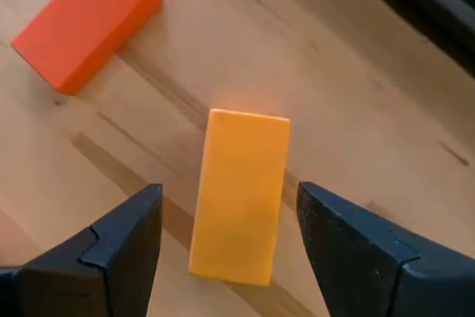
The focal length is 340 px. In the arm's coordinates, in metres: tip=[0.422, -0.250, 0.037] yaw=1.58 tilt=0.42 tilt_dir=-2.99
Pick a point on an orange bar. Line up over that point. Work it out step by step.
Orange bar: at (239, 195)
Going straight down, the gripper lands at: (232, 192)
Error right in the picture ≈ 0.003 m
Error up in the picture ≈ -0.001 m
Picture right, in the arm's axes = (cos(yaw), sin(yaw)) = (cos(1.58), sin(1.58)) = (-0.009, 1.000)
Picture up, in the arm's axes = (-sin(yaw), cos(yaw)) = (-1.000, -0.009)
Move = error right * picture right + error up * picture up = 0.003 * (-0.009, 1.000) + (-0.001) * (-1.000, -0.009) = (0.001, 0.003) m
Goal = tip + move = (0.422, -0.250) + (0.001, 0.003) = (0.423, -0.247) m
Length of the move = sqrt(0.001^2 + 0.003^2) = 0.003 m
Lined up to begin with (within 0.02 m)? 0.003 < 0.02, so yes
